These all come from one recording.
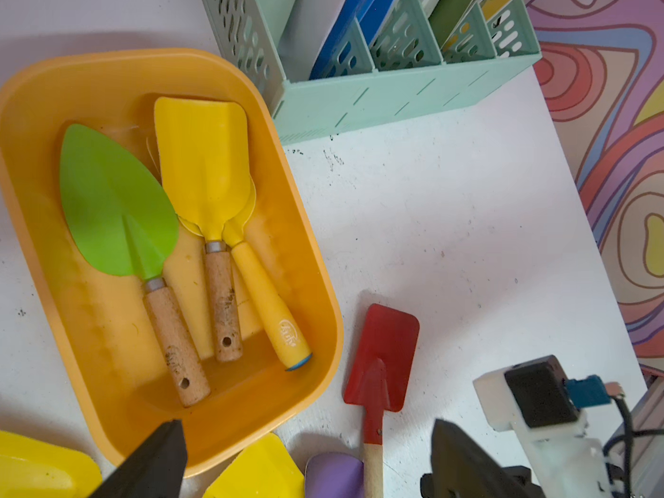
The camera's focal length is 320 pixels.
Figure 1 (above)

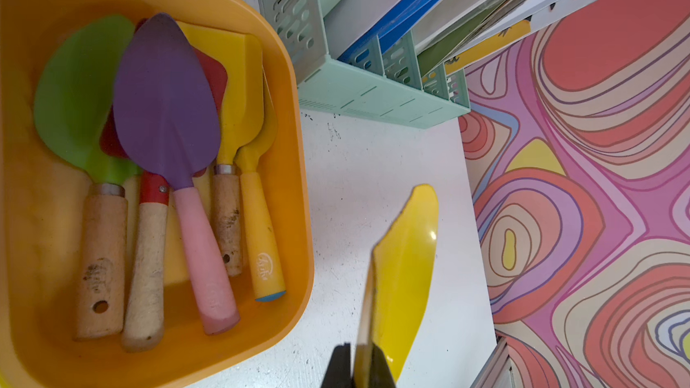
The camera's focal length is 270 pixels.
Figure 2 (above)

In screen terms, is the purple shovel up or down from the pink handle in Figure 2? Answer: up
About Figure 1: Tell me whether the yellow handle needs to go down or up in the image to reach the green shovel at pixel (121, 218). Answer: up
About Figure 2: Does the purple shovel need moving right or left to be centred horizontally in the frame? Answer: right
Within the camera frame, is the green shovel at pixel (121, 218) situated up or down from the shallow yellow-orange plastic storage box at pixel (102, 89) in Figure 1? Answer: down
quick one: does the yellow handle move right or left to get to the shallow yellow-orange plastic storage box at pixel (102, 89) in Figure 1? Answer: left
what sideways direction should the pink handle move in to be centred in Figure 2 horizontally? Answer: right
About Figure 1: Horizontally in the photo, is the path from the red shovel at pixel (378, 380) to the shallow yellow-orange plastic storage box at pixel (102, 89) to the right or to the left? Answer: left
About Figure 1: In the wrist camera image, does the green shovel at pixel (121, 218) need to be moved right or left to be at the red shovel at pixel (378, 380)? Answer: right
